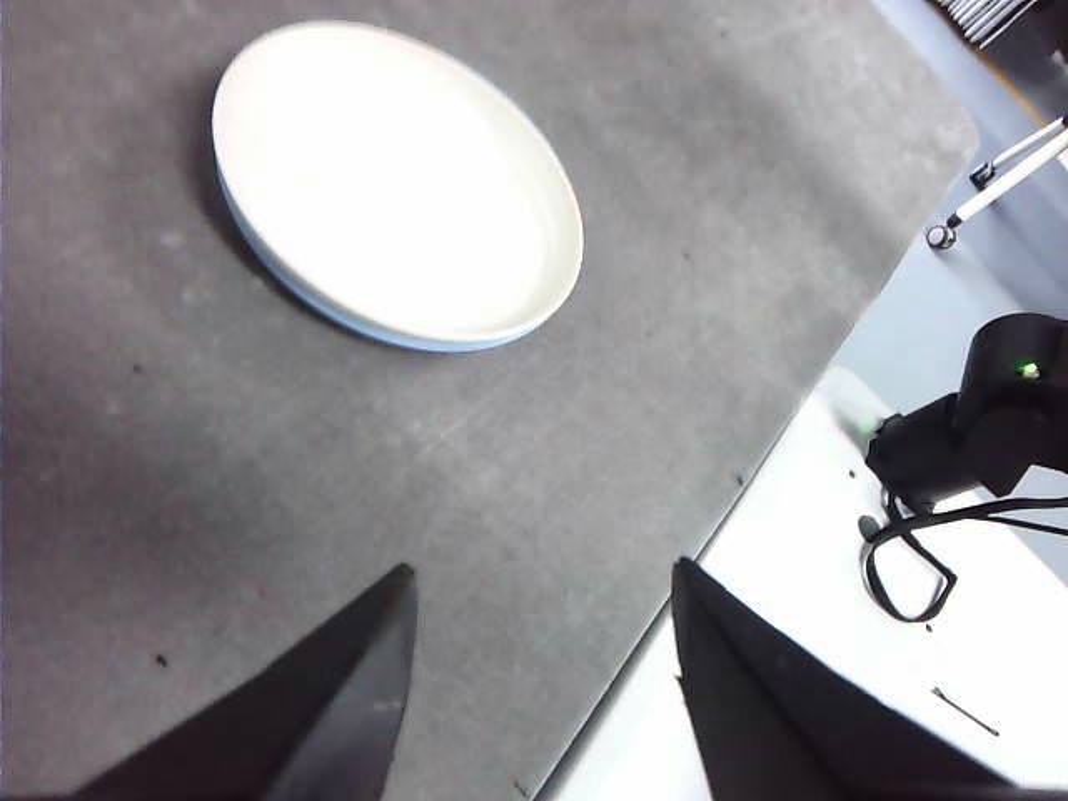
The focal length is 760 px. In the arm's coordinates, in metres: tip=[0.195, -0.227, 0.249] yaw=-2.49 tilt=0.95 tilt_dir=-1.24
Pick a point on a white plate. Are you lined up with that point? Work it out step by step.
White plate: pixel (397, 182)
Going straight down, the gripper lands at: (320, 737)
Gap right in the image ≈ -0.001 m
Gap up in the image ≈ 0.287 m
Image right, in the arm's axes = (cos(yaw), sin(yaw)) = (cos(-2.49), sin(-2.49)) = (-0.795, -0.606)
Image up, in the arm's axes = (-sin(yaw), cos(yaw)) = (0.606, -0.795)
Move = gap right × image right + gap up × image up = -0.001 × (-0.795, -0.606) + 0.287 × (0.606, -0.795) = (0.175, -0.228) m
New position = tip + move = (0.195, -0.227) + (0.175, -0.228) = (0.370, -0.455) m
Distance to move = √(0.175² + (-0.228)²) = 0.287 m
Lined up (within 0.02 m)? 0.287 ≥ 0.02, so no
